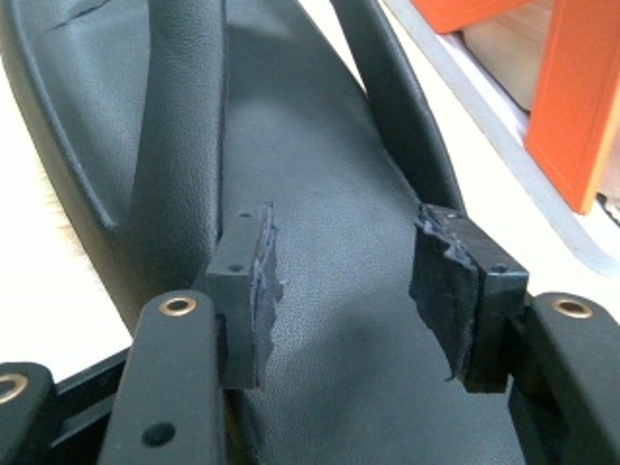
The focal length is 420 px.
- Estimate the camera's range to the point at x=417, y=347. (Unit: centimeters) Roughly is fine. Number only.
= 12
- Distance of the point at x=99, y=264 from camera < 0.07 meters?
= nope
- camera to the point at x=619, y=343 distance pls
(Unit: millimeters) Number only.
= 61
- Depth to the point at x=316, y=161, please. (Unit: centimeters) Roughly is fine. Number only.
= 16
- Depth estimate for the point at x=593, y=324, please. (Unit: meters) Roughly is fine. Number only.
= 0.07
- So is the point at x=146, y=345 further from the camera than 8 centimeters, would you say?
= nope
